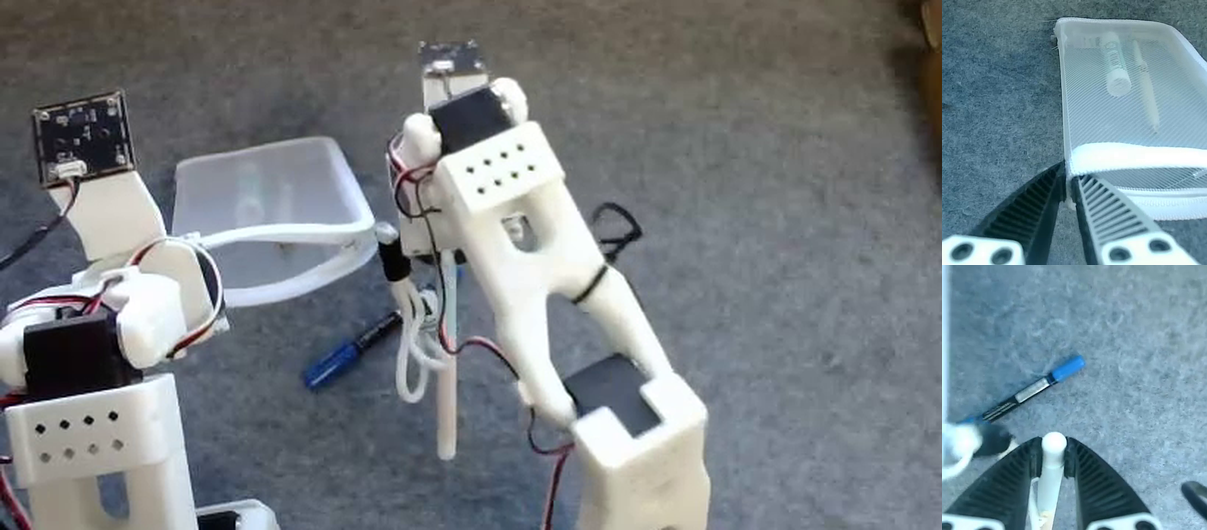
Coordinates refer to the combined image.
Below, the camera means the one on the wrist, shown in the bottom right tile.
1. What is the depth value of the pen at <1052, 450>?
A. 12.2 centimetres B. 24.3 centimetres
A. 12.2 centimetres
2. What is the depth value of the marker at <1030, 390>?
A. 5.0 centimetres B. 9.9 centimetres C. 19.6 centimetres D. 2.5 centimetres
C. 19.6 centimetres
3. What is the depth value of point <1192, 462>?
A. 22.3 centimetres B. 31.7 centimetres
A. 22.3 centimetres
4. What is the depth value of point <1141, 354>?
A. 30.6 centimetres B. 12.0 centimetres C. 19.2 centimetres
C. 19.2 centimetres
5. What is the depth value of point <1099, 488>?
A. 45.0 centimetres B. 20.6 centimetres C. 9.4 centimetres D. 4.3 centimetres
C. 9.4 centimetres
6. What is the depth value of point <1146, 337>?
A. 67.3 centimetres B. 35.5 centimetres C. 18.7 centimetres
C. 18.7 centimetres
